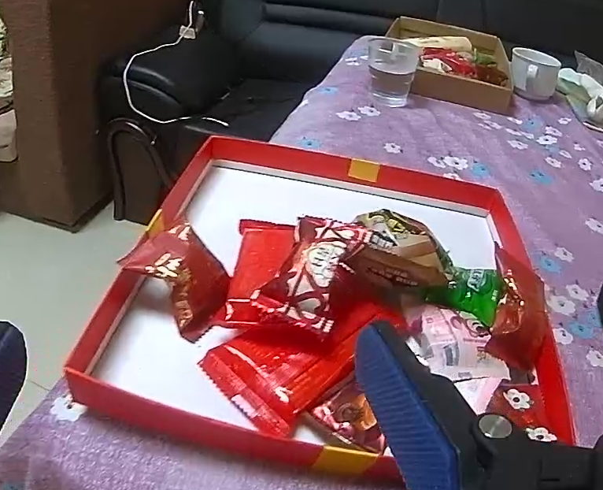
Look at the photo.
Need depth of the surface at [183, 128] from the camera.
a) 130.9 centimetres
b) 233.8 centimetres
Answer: a
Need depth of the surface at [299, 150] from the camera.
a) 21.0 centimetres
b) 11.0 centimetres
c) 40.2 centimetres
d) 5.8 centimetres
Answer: c
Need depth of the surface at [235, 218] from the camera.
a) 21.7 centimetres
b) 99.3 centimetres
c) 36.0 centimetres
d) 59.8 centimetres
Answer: c
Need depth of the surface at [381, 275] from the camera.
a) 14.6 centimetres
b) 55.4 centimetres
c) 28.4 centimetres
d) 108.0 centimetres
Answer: c
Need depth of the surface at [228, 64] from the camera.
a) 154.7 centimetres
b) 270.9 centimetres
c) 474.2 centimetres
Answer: a
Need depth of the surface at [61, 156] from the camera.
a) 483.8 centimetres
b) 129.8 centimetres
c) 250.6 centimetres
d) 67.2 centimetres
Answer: b
